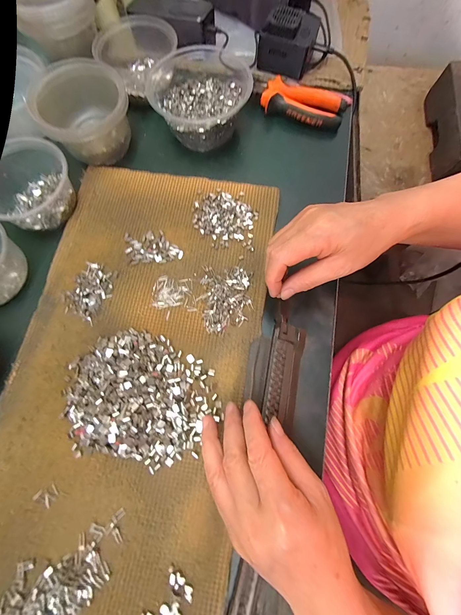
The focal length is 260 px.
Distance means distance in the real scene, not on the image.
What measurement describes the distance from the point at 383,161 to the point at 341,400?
14.18 inches

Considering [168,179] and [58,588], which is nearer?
[58,588]

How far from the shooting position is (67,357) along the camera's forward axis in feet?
0.945

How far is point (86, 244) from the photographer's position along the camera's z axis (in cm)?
32.3

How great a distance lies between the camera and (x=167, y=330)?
0.955ft

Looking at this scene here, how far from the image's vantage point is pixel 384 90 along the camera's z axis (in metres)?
0.431

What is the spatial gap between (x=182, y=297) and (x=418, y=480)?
0.847ft

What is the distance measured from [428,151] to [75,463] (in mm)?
621

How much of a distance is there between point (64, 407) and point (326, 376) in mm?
281

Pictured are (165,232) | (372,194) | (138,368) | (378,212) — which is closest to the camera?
(378,212)

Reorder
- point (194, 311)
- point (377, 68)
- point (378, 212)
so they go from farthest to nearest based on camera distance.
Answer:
point (377, 68)
point (194, 311)
point (378, 212)

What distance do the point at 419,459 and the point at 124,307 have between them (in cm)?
30.3

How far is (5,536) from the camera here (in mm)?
235

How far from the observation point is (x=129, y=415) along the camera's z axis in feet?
0.814

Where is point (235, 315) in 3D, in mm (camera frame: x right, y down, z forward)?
(6, 10, 291)

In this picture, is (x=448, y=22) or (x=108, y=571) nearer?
(x=108, y=571)

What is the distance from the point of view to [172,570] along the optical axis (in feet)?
0.738

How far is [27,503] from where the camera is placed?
0.245 meters

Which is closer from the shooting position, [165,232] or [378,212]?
[378,212]

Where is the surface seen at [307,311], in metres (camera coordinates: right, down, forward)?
(0.091, 0.005, 0.301)

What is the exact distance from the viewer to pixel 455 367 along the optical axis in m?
0.183

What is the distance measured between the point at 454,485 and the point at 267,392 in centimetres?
14.2

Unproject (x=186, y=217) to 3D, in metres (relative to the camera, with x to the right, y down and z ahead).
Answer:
(-0.058, -0.118, 0.333)
